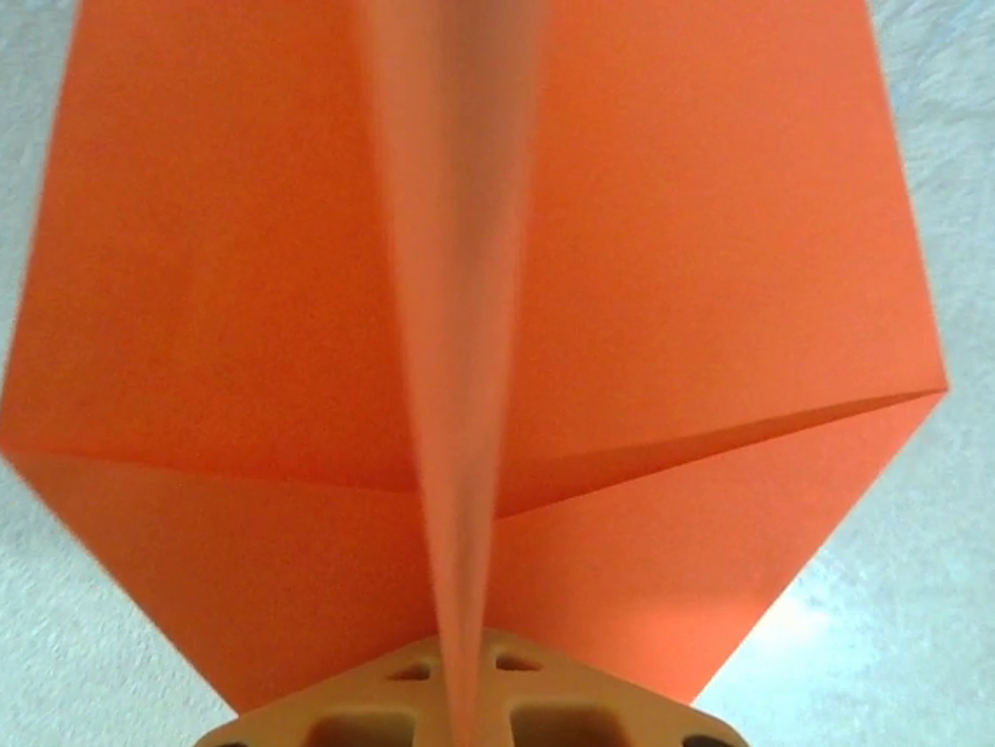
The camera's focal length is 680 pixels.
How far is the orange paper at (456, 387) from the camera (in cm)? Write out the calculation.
Physical span ≈ 12.7 cm
Edge pixels: (6, 387), (943, 387)
Apparent span = 943 - 6 = 937 px
Distance from the camera = focal length × physical span / apparent span = 680 × 12.7 / 937 = 9.2 cm
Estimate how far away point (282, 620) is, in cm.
9.1
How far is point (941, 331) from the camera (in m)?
0.097
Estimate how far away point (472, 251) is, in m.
0.086
